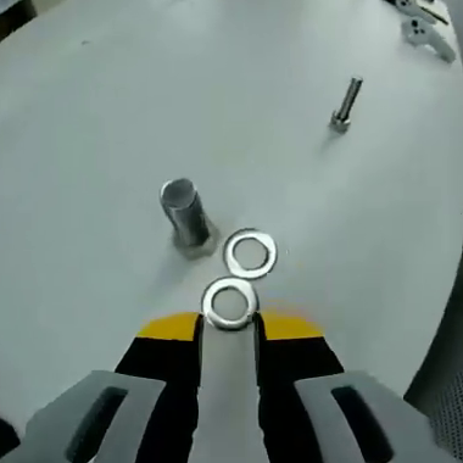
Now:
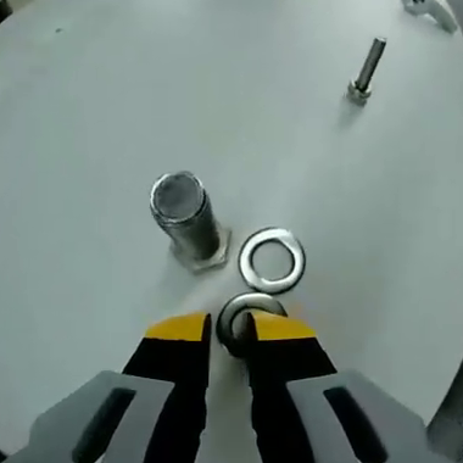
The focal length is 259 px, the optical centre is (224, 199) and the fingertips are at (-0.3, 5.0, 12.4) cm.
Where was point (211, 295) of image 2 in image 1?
[199, 277]
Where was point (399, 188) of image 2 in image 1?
[369, 205]
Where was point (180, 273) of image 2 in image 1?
[177, 258]
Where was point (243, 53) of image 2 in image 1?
[246, 79]
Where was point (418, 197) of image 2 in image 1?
[387, 215]
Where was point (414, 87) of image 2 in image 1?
[399, 116]
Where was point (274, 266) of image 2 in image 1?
[252, 258]
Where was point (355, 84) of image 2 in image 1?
[337, 115]
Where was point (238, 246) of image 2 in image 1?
[223, 240]
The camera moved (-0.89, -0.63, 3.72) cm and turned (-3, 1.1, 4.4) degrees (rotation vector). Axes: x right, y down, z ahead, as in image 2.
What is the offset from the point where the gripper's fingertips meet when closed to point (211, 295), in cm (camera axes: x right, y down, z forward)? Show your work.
Match in image 1: (199, 277)
Lens distortion: small
Corrected for the turn = (199, 277) rotated by (3, -1.1, -4.4) degrees = (200, 264)
Shift in y = 264 - 295 = -31 px
Pixels from centre = 264 - 199 = 65 px
Depth = (focal length * move down - pixels from centre * move ahead) / shift = (259 * (-0.63) - 65 * 3.72) / (-31) = (-163.17 - 241.8) / (-31) = -404.97 / (-31) = 13.1 cm
Right of the camera ≈ -0.7 cm
Down from the camera ≈ 5.1 cm
From the fingertips = (right, down, depth) - fingertips = (-0.7, 5.1, 13.1) - (-0.3, 5.0, 12.4) = (-0.4, 0.1, 0.7) cm
Would closing now pinch that exact spot? maybe
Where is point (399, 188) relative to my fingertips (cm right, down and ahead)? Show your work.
Match in image 1: (369, 205)
Lens distortion: too large to triangulate
Depth by eye ≈ 14.7 cm
Right of the camera ≈ 11.9 cm
Down from the camera ≈ -0.8 cm
From the fingertips = (right, down, depth) - fingertips = (11.9, -0.8, 14.7) - (-0.3, 5.0, 12.4) = (12.2, -5.8, 2.3) cm
Would closing now pinch that exact spot? no
